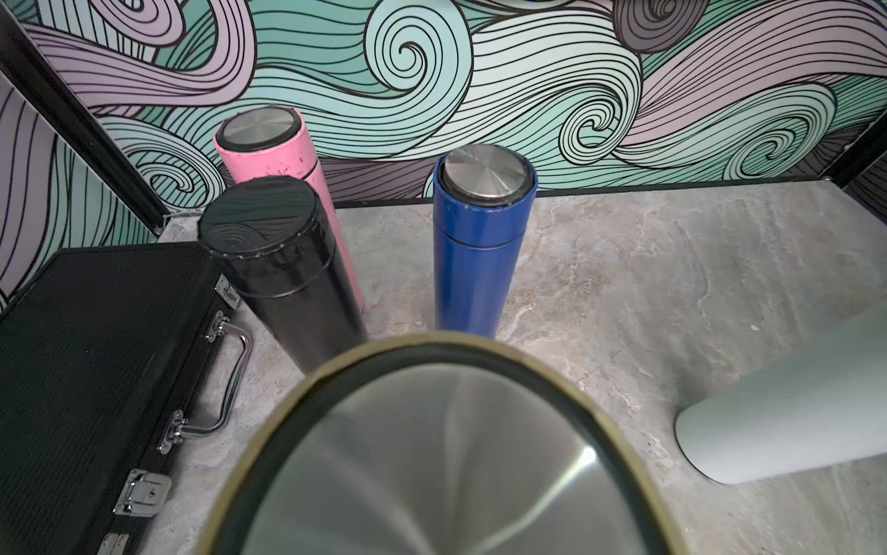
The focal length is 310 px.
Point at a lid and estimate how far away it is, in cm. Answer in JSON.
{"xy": [260, 128], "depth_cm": 22.3}
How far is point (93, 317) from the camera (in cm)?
32.8
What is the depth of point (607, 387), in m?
0.341
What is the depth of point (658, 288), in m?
0.416
